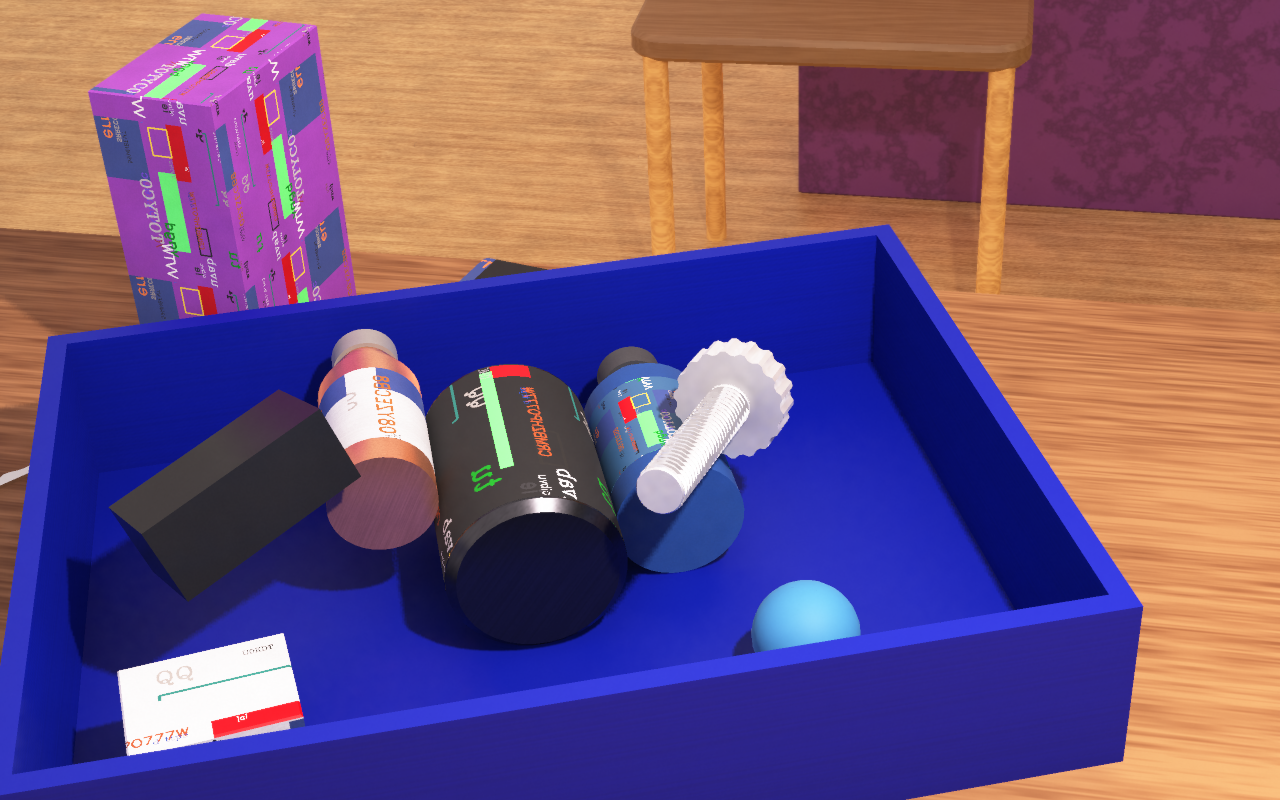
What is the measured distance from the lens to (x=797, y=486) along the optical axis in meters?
0.853

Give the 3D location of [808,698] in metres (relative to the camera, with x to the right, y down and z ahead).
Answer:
(0.059, 0.104, 0.653)

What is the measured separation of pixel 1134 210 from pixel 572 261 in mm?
793

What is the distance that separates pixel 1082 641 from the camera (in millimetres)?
664

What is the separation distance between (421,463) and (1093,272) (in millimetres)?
1876

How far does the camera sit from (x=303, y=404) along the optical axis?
73.2 centimetres

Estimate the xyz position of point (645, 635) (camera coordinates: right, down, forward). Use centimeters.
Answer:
(0.2, 9.7, 77.0)

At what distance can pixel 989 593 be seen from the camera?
0.783m

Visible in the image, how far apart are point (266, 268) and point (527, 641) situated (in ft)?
0.815

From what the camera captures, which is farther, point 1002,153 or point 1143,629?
point 1002,153

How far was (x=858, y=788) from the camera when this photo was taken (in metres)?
0.682

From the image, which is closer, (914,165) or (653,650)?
(653,650)

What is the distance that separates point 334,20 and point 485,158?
0.680 m

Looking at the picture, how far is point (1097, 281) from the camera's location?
246.9 centimetres

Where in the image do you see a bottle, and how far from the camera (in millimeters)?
[630,443], 797 millimeters

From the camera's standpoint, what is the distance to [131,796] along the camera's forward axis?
2.028 feet

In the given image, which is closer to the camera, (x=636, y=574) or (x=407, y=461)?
(x=407, y=461)

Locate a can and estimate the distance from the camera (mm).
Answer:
(522, 507), 727 mm

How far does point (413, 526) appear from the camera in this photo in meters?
0.767
